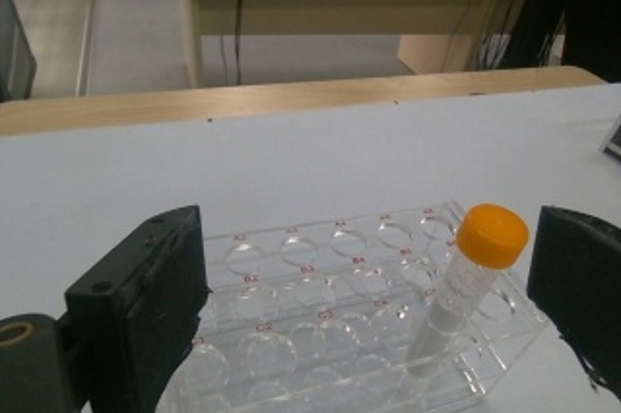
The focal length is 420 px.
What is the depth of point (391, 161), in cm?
37.5
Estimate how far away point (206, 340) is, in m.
0.151
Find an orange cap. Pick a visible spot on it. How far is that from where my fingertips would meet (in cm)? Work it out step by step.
Where the fingertips would meet: pixel (361, 230), depth: about 11.2 cm
Orange cap: pixel (493, 233), depth: about 13.3 cm
Ahead = object depth - fingertip depth = 13.3 - 11.2 = 2.1 cm
Right of the fingertips: about 4.4 cm
Down from the fingertips: about 0.1 cm
Total distance = sqrt(ahead^2 + right^2 + down^2) = sqrt(2.1^2 + 4.4^2 + 0.1^2) = 4.9 cm
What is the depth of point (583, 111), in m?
0.494
